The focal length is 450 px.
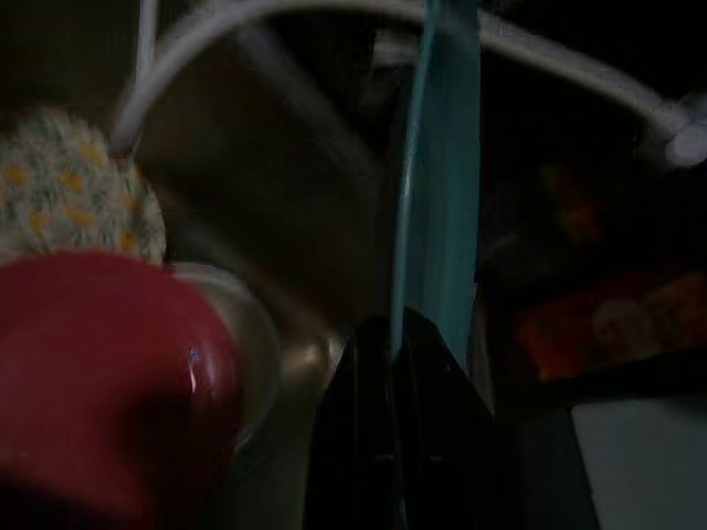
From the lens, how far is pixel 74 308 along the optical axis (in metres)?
0.325

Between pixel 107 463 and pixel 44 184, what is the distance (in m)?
0.234

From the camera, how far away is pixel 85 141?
0.401 metres

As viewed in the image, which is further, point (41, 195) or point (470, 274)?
point (41, 195)

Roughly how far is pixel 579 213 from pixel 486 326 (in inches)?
6.51

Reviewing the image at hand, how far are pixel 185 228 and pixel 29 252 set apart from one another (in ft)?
0.491

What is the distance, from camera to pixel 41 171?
0.374 meters

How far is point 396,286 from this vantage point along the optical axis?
0.298 feet

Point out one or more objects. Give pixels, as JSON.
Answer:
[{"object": "light blue plate", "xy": [443, 165]}]

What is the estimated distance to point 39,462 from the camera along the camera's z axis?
269mm

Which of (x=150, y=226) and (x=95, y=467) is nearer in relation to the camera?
(x=95, y=467)

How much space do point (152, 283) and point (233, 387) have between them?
11.1 centimetres

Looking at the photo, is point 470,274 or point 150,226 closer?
point 470,274

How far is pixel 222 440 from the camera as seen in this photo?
0.355 metres

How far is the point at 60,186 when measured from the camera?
38.2 centimetres

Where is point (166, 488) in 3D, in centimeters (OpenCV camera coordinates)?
(-13.4, 16.3, 31.2)

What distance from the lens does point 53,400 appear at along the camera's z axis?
287 millimetres

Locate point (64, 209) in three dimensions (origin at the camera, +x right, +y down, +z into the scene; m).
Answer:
(-0.248, -0.041, 0.377)
